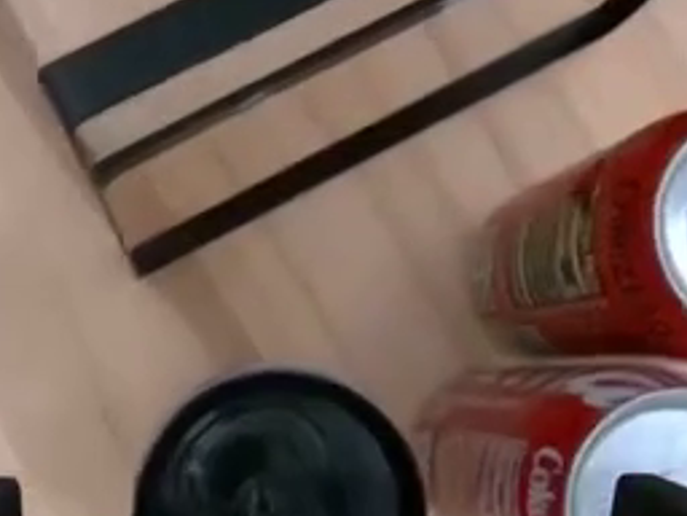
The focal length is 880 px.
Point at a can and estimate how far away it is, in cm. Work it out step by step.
Position in the image: (685, 253)
Endpoints: (669, 356), (682, 115)
Apparent size = √((682 - 669)² + (356 - 115)²) = 241 px
True size ≈ 5.9 cm
Depth = focal length × true size / apparent size = 880 × 5.9 / 241 = 21.5 cm
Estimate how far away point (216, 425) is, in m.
0.164
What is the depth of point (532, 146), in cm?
32.7
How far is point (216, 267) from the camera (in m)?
0.317
